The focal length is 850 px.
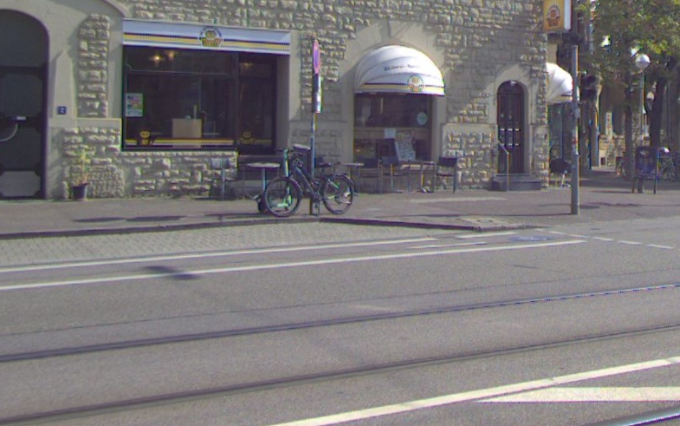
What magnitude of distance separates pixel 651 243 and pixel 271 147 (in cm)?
1114

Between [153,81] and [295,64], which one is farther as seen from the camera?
[153,81]

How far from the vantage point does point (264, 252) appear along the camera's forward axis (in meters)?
11.8

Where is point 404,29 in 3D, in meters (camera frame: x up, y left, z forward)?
(4.34, -1.59, 20.84)

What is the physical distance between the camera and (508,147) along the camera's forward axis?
22.7 metres

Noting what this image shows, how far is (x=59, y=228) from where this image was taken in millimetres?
14175

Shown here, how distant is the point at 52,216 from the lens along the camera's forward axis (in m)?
14.7

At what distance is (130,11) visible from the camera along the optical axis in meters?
18.4

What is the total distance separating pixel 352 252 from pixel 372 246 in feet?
2.61

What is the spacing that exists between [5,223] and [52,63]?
4975 millimetres

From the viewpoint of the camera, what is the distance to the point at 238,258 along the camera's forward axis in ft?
35.4

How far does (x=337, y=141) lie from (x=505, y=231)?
7.29 metres

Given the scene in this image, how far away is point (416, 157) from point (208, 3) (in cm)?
591

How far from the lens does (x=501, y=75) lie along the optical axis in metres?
22.2

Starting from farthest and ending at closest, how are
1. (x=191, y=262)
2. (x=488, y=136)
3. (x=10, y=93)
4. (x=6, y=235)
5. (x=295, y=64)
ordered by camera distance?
(x=488, y=136) > (x=295, y=64) > (x=10, y=93) > (x=6, y=235) > (x=191, y=262)

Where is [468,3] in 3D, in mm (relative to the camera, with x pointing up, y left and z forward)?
(5193, -3287, 21468)

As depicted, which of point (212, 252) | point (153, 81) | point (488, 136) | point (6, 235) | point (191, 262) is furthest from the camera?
point (153, 81)

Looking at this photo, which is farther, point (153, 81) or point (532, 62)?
point (153, 81)

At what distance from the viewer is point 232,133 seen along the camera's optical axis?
20360mm

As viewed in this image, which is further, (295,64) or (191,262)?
(295,64)

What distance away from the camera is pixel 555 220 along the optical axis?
15399 mm

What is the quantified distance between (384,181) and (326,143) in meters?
1.75

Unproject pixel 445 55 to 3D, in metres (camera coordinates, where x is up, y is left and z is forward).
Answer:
(3.81, -2.68, 21.34)
